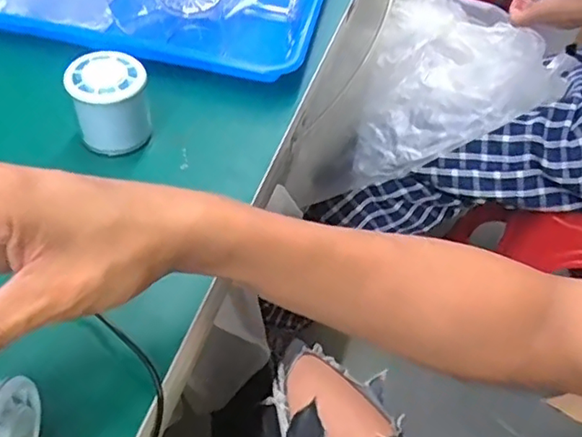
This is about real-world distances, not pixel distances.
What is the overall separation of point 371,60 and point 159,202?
25.30 inches

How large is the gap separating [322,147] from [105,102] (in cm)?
52.2

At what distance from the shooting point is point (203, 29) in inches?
21.86

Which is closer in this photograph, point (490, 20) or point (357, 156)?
point (357, 156)

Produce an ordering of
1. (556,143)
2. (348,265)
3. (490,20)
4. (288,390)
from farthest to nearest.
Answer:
(490,20), (556,143), (288,390), (348,265)

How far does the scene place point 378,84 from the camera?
2.804ft

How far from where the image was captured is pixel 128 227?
0.245 m

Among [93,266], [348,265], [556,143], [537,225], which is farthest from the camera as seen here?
[537,225]

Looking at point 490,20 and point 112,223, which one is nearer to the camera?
point 112,223

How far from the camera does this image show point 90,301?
23.8cm

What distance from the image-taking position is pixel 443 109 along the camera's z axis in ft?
2.606

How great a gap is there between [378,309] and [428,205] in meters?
0.608

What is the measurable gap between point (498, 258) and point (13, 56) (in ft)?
1.460

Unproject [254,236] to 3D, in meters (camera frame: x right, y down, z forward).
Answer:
(-0.018, 0.009, 0.282)

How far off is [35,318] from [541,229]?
0.819 metres

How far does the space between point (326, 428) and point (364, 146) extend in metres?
0.424

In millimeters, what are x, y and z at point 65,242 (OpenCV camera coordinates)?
(-91, 10, 230)

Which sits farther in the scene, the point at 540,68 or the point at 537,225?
the point at 537,225

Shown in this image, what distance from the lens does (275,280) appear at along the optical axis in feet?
0.982

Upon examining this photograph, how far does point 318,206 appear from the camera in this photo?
3.027 ft

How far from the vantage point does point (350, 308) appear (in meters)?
0.318

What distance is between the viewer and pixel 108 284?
242 millimetres

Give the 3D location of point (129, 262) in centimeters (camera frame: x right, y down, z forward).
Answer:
(-7.0, 1.9, 24.6)
